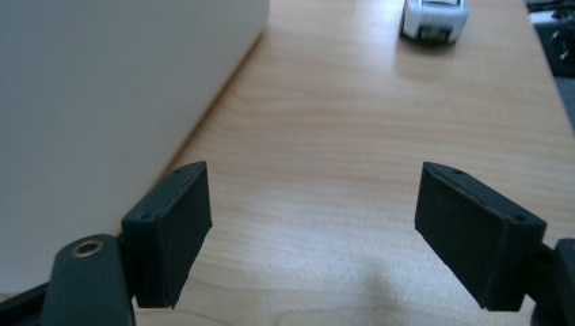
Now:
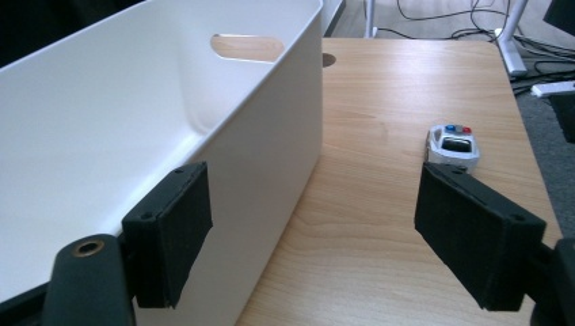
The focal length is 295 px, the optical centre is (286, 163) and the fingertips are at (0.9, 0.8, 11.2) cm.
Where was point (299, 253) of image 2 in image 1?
[230, 135]
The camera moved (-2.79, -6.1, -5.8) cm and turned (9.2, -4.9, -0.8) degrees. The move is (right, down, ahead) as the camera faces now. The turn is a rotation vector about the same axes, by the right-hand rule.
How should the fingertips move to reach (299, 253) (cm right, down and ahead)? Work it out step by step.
Match in image 1: (230, 135)
Lens distortion: small
With the camera's turn undone = (230, 135) rotated by (-9.2, 4.9, 0.8) degrees = (256, 182)
Shift in y = 182 - 253 = -71 px
Pixels from centre = 182 - 163 = 19 px
Depth = (focal length * move down - pixels from centre * move ahead) / shift = (295 * (-6.1) - 19 * (-5.8)) / (-71) = (-1799.5 - (-110.2)) / (-71) = -1689.3 / (-71) = 23.8 cm
Right of the camera = (x - centre x) * depth / focal length = (299 - 286) * 23.8 / 295 = 1.0 cm
Down from the camera = (y - centre y) * depth / focal length = (253 - 163) * 23.8 / 295 = 7.3 cm
Offset = (right, down, depth) - fingertips = (1.0, 7.3, 23.8) - (0.9, 0.8, 11.2) = (0.1, 6.5, 12.6) cm
Between the fingers? no
